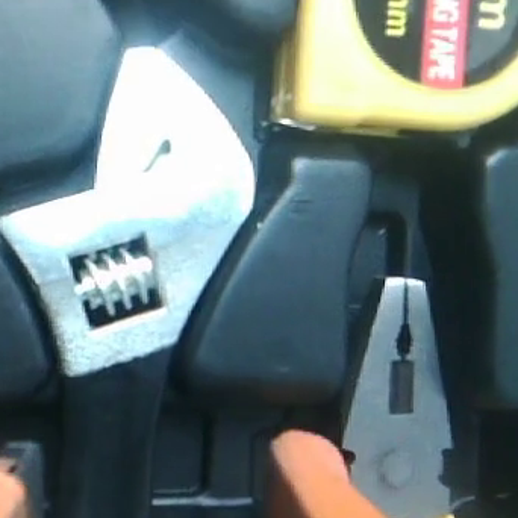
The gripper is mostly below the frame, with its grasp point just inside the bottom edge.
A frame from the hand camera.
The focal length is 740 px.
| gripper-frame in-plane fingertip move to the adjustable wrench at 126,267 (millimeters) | left 6, up 27 |
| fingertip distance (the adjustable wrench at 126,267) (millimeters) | 44 |
